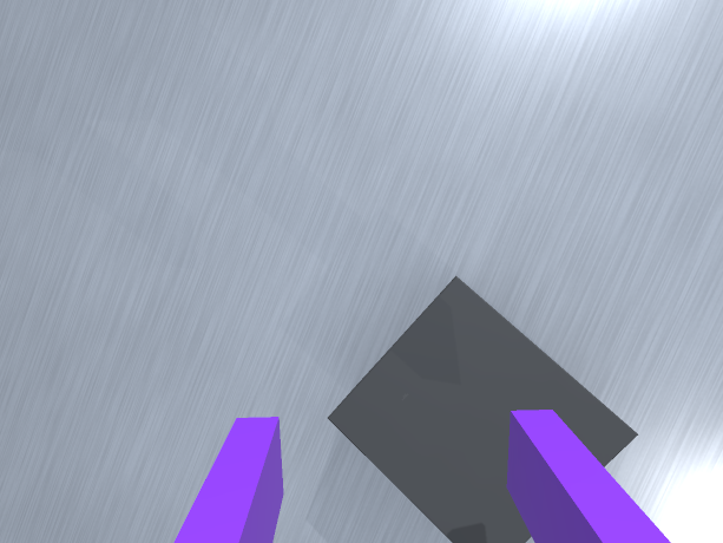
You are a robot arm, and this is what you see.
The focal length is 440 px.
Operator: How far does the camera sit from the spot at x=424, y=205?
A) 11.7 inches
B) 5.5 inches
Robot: B
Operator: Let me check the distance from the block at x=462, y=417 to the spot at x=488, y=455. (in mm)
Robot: 11 millimeters
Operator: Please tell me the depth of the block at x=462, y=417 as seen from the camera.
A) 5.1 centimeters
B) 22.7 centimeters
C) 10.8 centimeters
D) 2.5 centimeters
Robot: C
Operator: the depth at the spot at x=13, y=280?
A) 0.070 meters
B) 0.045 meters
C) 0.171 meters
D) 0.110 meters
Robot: C
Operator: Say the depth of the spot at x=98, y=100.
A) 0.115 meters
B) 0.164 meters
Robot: B
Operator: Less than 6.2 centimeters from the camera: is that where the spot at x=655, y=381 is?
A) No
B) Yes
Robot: A
